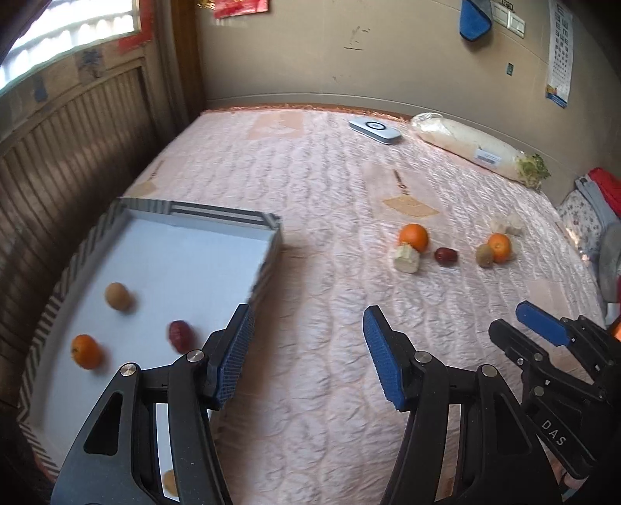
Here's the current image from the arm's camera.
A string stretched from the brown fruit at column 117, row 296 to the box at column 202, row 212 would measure 0.119 m.
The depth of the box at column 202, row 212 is 0.221 m.
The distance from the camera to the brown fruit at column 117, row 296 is 0.166 m.
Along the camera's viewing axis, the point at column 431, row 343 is 0.173 m out.
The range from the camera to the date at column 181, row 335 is 0.155 m.
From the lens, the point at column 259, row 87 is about 0.601 m away.
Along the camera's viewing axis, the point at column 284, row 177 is 0.305 m out.
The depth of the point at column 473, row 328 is 0.177 m.
